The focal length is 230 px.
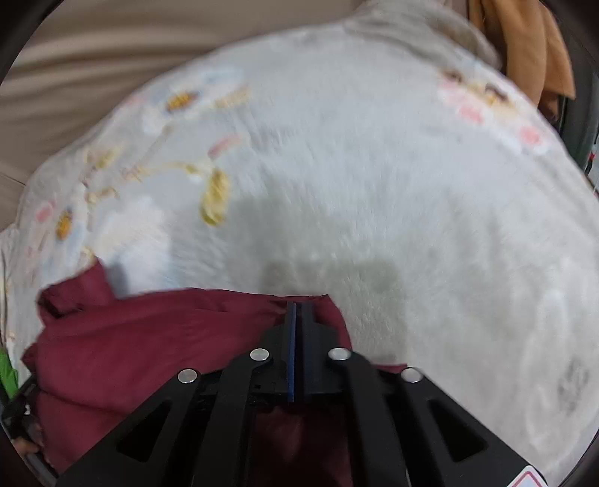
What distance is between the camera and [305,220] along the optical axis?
0.168m

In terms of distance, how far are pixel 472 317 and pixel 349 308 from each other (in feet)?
0.270

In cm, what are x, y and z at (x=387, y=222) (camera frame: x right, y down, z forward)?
(6.0, -2.2, 15.5)

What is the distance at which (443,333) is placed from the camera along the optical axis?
114mm

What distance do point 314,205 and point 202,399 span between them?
0.146m

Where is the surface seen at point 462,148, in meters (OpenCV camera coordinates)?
(0.162, -0.105, 0.175)

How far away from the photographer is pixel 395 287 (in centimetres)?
13.4

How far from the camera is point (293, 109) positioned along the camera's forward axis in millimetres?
224

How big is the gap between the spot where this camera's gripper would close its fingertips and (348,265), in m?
0.045

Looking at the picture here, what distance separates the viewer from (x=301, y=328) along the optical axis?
0.098m

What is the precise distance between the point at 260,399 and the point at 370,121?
24.3 cm

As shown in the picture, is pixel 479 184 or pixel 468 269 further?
pixel 479 184

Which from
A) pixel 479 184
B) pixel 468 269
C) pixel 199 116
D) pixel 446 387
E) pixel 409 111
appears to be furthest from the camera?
pixel 199 116

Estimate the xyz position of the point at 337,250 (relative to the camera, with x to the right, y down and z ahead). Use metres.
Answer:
(0.024, -0.002, 0.153)

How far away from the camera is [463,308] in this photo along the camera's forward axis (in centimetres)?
11.8

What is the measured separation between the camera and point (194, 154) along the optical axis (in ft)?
0.746

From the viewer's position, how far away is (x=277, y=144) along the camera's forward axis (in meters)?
0.207

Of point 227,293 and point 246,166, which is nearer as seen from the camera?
point 227,293

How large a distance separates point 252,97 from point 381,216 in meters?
0.228

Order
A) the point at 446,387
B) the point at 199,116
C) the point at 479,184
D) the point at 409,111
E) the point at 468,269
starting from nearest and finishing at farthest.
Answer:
1. the point at 446,387
2. the point at 468,269
3. the point at 479,184
4. the point at 409,111
5. the point at 199,116

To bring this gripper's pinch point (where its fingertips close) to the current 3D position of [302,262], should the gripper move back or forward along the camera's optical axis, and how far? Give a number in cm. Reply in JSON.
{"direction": "forward", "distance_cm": 2.5}

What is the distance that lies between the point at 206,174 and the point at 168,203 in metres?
0.051

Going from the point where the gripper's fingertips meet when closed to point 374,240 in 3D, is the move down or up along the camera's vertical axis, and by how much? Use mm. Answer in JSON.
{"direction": "up", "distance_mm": 45}

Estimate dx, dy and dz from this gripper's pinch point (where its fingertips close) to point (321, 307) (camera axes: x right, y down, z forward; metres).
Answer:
(0.010, -0.006, 0.000)

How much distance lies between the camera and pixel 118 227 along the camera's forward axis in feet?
0.709

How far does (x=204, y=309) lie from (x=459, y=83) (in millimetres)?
431
